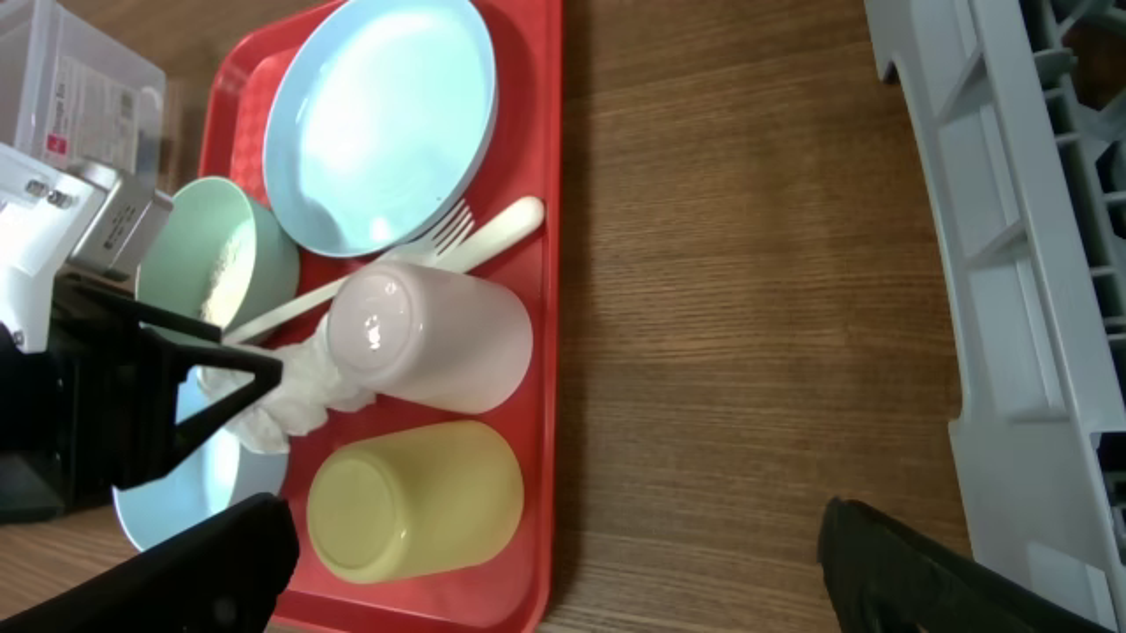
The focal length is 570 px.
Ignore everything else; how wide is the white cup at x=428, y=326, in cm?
~6.1 centimeters.

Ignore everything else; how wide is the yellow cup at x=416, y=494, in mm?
~60 millimeters.

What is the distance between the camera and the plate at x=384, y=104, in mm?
~379 millimeters.

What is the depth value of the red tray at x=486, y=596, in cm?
~29.3 centimeters.

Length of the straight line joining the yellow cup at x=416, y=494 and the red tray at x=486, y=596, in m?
~0.098 meters.

